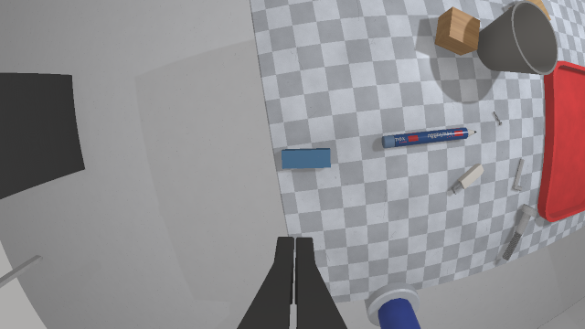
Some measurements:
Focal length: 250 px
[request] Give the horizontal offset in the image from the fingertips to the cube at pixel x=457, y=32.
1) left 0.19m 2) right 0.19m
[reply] 2
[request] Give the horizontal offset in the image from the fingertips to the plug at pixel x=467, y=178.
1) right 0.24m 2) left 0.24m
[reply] 1
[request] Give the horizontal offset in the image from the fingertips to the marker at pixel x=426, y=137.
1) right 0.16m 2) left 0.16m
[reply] 1
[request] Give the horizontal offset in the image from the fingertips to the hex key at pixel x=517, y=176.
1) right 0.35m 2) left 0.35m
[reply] 1
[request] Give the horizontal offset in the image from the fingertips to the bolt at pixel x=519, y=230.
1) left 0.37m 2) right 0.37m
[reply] 2
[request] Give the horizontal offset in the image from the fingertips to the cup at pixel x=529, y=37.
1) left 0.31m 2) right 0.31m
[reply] 2
